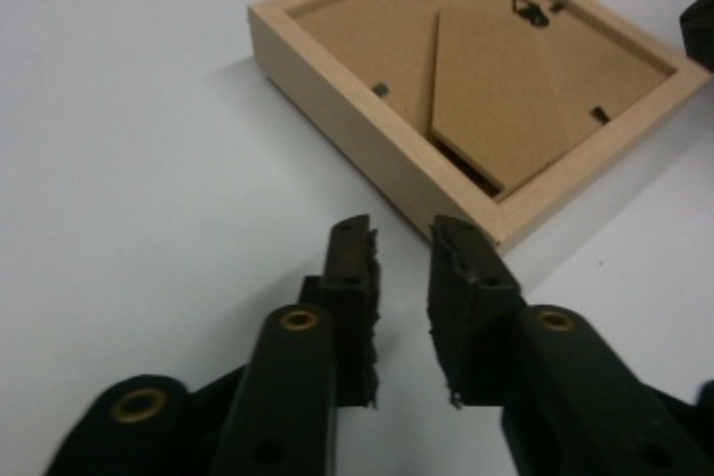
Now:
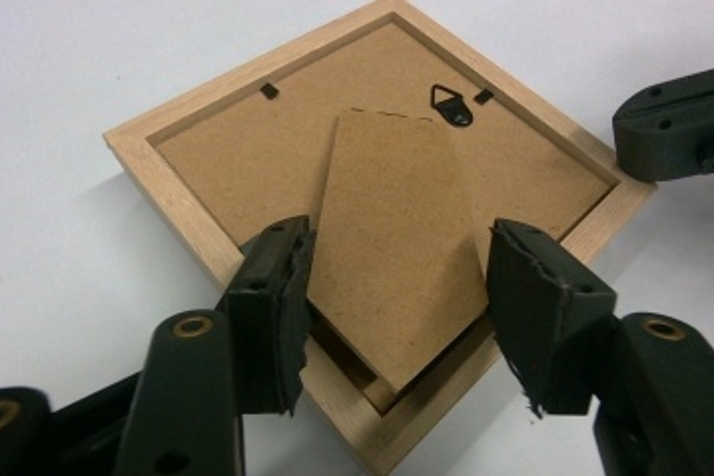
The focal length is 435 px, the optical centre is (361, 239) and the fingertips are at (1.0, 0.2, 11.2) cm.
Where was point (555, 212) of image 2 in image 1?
[622, 90]
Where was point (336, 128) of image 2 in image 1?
[438, 20]
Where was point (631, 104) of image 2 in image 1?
[695, 5]
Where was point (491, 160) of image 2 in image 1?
[566, 52]
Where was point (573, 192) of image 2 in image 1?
[635, 78]
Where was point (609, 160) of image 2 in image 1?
[667, 53]
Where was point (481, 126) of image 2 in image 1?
[556, 28]
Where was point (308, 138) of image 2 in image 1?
[413, 25]
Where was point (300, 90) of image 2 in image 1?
out of view
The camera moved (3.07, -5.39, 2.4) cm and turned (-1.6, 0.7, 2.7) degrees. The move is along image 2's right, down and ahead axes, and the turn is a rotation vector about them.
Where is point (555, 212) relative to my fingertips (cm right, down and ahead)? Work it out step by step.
In image 1: (622, 90)
Lens distortion: small
With the camera's turn undone = (622, 90) rotated by (1.6, -0.7, -2.7) degrees = (610, 65)
Shift in y = 65 − 212 = -147 px
Pixels from centre = 65 − 239 = -174 px
Depth = (focal length × move down − pixels from centre × move ahead) ÷ shift = (435 × (-5.39) − (-174) × 2.4) ÷ (-147) = (-2344.65 − (-417.6)) ÷ (-147) = -1927.05 ÷ (-147) = 13.1 cm
Right of the camera = (x − centre x) × depth ÷ focal length = (555 − 361) × 13.1 ÷ 435 = 5.8 cm
Down from the camera = (y − centre y) × depth ÷ focal length = (212 − 239) × 13.1 ÷ 435 = -0.8 cm
Offset = (right, down, depth) − fingertips = (5.8, -0.8, 13.1) − (1.0, 0.2, 11.2) = (4.8, -1.0, 1.9) cm
Between the fingers? no
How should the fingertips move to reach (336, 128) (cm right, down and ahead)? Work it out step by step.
In image 1: (438, 20)
Lens distortion: small
With the camera's turn undone = (438, 20) rotated by (1.6, -0.7, -2.7) degrees = (423, 2)
Shift in y = 2 − 128 = -126 px
Pixels from centre = 2 − 239 = -237 px
Depth = (focal length × move down − pixels from centre × move ahead) ÷ shift = (435 × (-5.39) − (-237) × 2.4) ÷ (-126) = (-2344.65 − (-568.8)) ÷ (-126) = -1775.85 ÷ (-126) = 14.1 cm
Right of the camera = (x − centre x) × depth ÷ focal length = (336 − 361) × 14.1 ÷ 435 = -0.8 cm
Down from the camera = (y − centre y) × depth ÷ focal length = (128 − 239) × 14.1 ÷ 435 = -3.6 cm
Offset = (right, down, depth) − fingertips = (-0.8, -3.6, 14.1) − (1.0, 0.2, 11.2) = (-1.8, -3.8, 2.9) cm
Between the fingers? no
